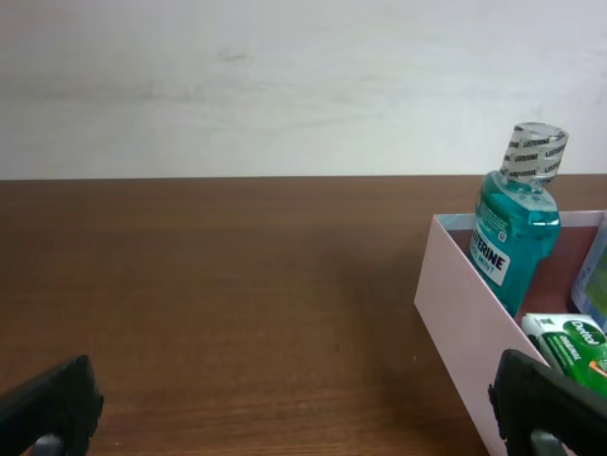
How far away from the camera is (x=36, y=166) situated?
57.9 cm

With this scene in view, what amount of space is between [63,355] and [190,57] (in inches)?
15.14

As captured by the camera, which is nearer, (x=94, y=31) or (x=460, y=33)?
(x=94, y=31)

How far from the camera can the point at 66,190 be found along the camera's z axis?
563 millimetres

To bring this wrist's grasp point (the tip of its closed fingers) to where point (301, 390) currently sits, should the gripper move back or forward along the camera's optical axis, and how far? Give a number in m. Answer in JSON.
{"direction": "forward", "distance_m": 0.198}

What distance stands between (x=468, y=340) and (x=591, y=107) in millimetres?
521

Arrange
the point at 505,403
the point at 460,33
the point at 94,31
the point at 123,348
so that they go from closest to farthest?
the point at 505,403
the point at 123,348
the point at 94,31
the point at 460,33

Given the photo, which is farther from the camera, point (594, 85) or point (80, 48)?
point (594, 85)

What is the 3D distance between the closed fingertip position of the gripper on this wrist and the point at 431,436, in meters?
0.21

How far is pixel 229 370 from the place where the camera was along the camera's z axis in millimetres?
306

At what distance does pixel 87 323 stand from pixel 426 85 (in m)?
0.50

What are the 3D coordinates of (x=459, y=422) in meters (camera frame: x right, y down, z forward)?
(0.105, 0.131, 0.275)

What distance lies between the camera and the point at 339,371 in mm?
308

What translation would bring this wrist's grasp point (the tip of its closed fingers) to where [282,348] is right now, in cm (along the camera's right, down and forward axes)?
(-1.5, 6.2, 23.1)

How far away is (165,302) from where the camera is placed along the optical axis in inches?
14.59

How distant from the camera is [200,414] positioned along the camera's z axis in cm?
27.3

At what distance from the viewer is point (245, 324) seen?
1.142 feet

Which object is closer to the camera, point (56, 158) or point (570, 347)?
point (570, 347)

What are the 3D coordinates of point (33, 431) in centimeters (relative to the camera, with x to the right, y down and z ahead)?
(-4.8, 3.6, 7.2)

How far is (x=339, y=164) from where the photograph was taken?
2.025ft

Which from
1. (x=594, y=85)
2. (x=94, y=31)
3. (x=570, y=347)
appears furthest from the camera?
(x=594, y=85)

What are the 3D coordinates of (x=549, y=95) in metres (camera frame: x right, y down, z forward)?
(0.356, -0.191, 0.594)

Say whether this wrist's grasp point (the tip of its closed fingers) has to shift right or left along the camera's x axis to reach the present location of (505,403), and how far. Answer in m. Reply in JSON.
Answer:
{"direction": "right", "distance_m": 0.047}

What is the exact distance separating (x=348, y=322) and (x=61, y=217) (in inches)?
14.87

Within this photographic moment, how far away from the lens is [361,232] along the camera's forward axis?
486 mm

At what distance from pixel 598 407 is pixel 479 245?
0.818ft

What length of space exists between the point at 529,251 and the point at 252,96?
16.24 inches
